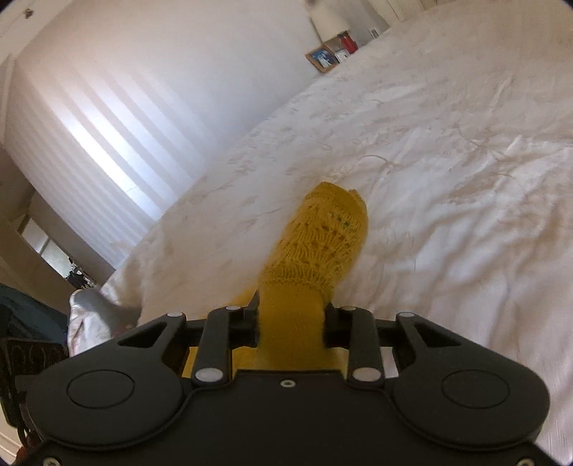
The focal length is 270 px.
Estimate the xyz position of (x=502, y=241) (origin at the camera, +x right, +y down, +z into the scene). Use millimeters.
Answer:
(177, 1, 173)

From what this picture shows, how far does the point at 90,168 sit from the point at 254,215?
132.4 cm

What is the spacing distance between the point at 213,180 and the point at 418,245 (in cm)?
60.7

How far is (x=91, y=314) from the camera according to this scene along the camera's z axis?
493 mm

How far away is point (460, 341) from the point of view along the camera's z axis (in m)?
0.067

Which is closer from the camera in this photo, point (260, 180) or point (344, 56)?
point (260, 180)

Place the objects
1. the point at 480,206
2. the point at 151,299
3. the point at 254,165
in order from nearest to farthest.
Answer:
the point at 480,206, the point at 151,299, the point at 254,165

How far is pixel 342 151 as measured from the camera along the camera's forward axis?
42.6cm

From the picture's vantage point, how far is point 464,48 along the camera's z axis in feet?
1.319

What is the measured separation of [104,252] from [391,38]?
2133 mm

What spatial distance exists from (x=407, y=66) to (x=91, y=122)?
57.44 inches

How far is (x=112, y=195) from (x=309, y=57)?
1401 mm

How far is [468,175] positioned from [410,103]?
23.7cm

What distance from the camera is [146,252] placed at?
66.2 cm

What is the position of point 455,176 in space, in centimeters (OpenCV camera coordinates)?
(18.0, -7.1, 24.9)

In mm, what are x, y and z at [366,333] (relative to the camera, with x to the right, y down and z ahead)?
(24, 30, 80)

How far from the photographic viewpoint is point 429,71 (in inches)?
17.03

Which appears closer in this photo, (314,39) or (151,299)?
(151,299)

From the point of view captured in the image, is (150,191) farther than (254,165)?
Yes

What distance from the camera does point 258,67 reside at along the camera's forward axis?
123.2cm

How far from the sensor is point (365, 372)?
58mm

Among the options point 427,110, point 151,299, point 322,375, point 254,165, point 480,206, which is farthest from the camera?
point 254,165

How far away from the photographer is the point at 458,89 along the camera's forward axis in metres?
0.338
